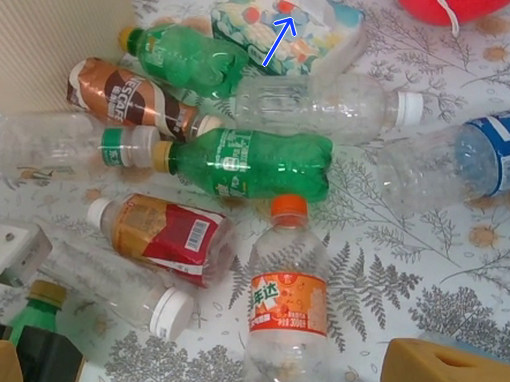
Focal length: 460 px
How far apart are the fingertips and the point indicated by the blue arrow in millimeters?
Approximately 414 millimetres.
